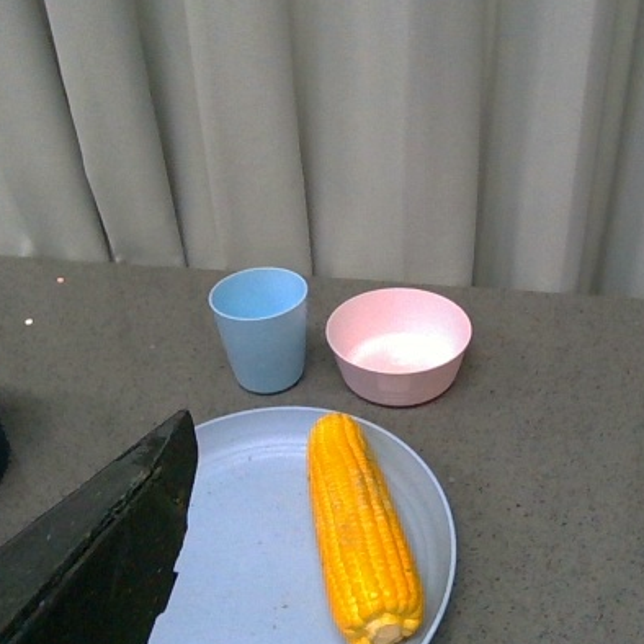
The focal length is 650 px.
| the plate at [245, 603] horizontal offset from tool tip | left: 4 in |
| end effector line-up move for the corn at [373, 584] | left: 1 in, down: 9 in |
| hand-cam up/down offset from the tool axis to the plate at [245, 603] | down: 11 in |
